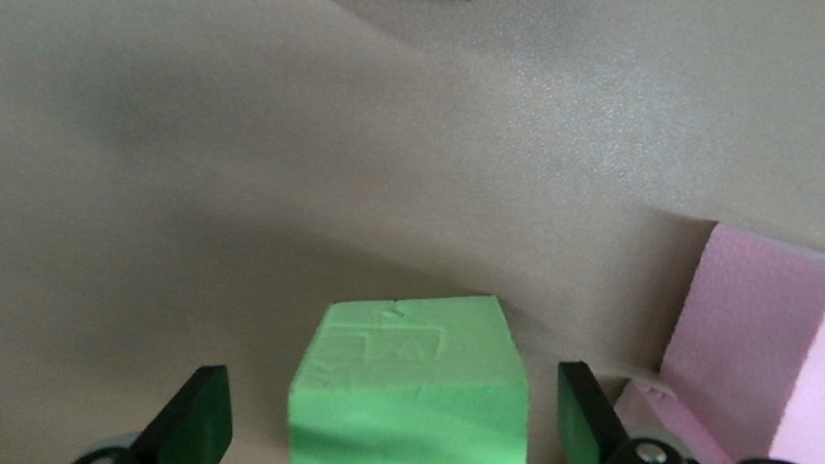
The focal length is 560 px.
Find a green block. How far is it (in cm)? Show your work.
Position in the image: (407, 408)
Edge pixels: (289, 404), (527, 404)
Apparent span = 527 − 289 = 238 px
True span ≈ 5.9 cm
Depth = focal length × true span ÷ apparent span = 560 × 5.9 ÷ 238 = 13.9 cm
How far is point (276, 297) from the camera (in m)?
0.193
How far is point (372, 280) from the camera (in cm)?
19.4
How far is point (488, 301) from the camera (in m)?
0.190
